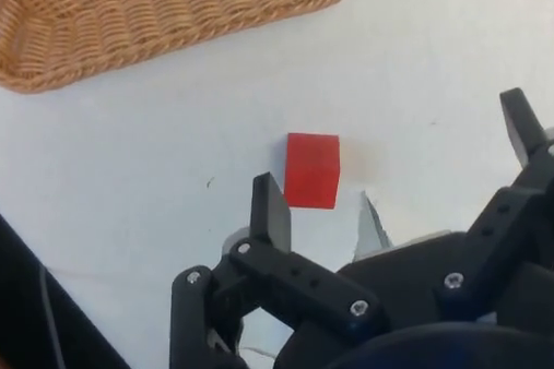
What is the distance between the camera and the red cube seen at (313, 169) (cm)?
Roughly 58.7 cm.
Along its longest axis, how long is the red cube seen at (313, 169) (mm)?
It measures roughly 68 mm.
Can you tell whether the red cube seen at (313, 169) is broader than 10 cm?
no
